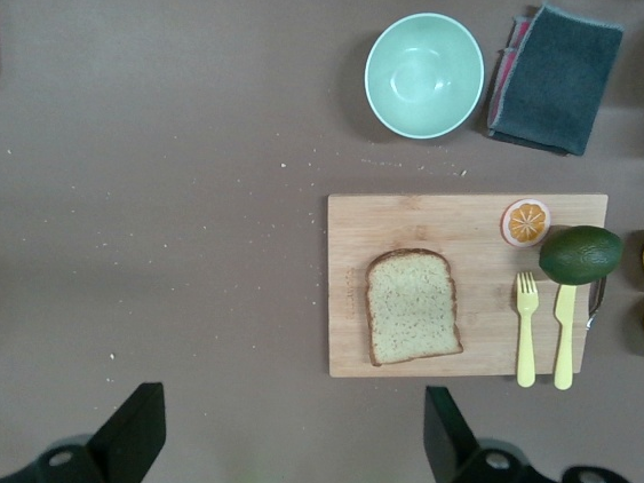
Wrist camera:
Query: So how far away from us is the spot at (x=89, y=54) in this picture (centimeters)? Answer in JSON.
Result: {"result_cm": 49}
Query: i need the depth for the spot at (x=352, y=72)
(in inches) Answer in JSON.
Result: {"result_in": 19}
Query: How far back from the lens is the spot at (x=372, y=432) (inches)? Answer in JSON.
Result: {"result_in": 24}
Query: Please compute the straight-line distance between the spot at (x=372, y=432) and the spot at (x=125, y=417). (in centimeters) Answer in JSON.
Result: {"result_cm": 55}
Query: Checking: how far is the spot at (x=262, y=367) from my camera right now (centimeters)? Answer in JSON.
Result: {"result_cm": 59}
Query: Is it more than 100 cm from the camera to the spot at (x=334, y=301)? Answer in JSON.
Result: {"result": false}
